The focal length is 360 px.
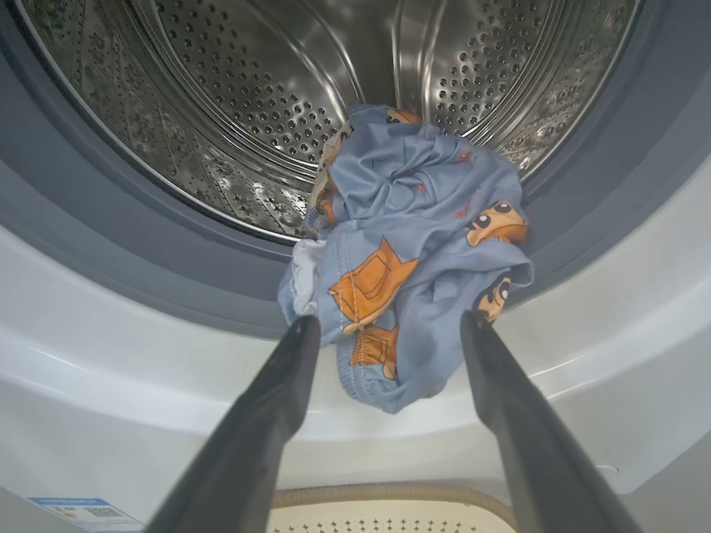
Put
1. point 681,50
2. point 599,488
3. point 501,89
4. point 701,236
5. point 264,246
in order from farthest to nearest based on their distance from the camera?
point 501,89 → point 264,246 → point 701,236 → point 681,50 → point 599,488

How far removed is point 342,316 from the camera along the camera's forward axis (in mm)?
156

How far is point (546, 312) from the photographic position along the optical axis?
0.195 meters

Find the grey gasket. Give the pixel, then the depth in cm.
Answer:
(148, 252), 18.3 cm

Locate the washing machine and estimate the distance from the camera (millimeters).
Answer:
(704, 258), 164 millimeters

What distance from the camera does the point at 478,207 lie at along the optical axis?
0.572 feet

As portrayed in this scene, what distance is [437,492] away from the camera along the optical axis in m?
0.289

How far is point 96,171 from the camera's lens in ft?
0.642

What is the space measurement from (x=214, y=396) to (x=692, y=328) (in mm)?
284

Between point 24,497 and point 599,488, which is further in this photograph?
point 24,497

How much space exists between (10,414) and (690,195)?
0.374m

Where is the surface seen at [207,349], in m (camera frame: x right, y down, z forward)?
(-0.082, 0.046, 0.213)

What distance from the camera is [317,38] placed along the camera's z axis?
0.398 m

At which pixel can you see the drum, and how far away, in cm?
(238,111), 47.3 cm

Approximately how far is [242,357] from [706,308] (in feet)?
0.850

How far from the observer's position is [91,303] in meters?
0.189

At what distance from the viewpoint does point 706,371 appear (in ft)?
0.666

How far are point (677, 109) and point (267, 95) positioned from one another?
1.427 feet

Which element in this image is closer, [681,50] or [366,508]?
[681,50]

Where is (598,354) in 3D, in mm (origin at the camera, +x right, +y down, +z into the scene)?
(147, 54, 205)
